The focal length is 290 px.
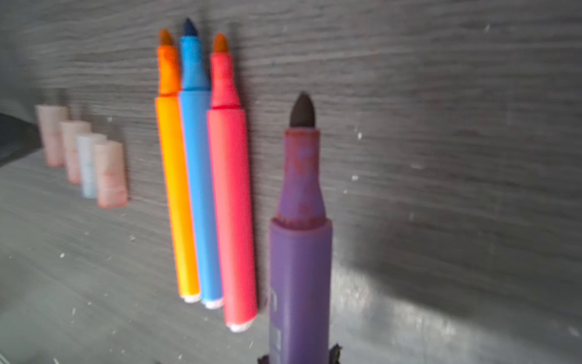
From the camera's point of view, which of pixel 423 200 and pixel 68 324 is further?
pixel 68 324

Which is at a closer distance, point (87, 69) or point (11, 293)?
point (87, 69)

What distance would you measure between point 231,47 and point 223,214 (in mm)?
65

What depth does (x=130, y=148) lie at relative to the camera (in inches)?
6.76

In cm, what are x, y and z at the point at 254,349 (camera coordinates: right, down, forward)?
(-2.0, 8.8, 15.4)

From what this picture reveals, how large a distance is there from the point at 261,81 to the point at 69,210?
0.202m

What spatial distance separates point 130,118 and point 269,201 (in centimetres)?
9.6

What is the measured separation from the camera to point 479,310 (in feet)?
0.299

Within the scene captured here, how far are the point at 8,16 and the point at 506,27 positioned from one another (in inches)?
11.49

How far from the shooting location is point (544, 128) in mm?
76

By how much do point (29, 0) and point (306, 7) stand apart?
0.196 meters

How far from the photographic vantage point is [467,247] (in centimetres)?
9.0

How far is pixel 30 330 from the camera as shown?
1.160 ft

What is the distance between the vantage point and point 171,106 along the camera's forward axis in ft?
0.427

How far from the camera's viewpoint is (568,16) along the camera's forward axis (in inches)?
2.80

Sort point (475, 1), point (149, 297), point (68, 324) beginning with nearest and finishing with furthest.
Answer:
point (475, 1), point (149, 297), point (68, 324)

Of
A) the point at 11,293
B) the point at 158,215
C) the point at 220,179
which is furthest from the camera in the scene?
the point at 11,293

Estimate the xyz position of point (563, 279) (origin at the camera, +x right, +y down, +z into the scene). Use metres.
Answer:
(0.079, 0.027, 0.079)

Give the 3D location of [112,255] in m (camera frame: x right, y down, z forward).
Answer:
(-0.129, 0.051, 0.208)

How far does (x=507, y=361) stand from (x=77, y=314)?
13.04 inches

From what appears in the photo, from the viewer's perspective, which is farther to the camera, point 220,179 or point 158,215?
point 158,215

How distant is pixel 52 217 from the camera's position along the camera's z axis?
246 millimetres

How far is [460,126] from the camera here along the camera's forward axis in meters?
0.086
